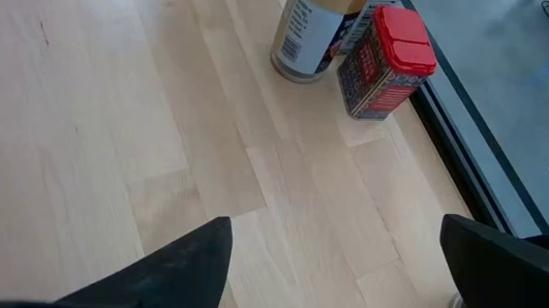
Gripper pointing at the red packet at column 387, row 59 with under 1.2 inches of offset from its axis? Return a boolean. False
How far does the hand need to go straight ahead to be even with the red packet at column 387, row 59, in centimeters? 18.9
